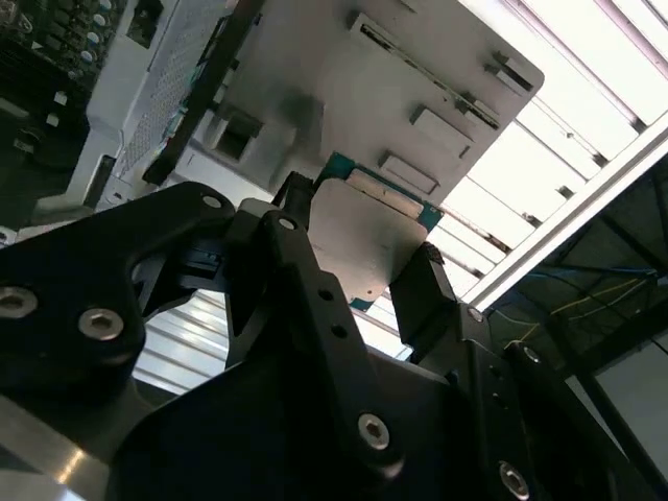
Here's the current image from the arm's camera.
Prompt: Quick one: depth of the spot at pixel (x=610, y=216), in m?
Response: 1.301m or so.

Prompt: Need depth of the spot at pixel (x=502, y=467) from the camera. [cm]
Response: The spot at pixel (x=502, y=467) sits about 6.9cm away.

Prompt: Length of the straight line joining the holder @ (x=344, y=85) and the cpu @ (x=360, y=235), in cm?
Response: About 22.8cm.

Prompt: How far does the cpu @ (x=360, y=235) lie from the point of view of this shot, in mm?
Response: The cpu @ (x=360, y=235) sits about 147mm away.

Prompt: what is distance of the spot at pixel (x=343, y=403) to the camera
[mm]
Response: About 64mm from the camera.

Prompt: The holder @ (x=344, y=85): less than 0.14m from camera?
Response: no

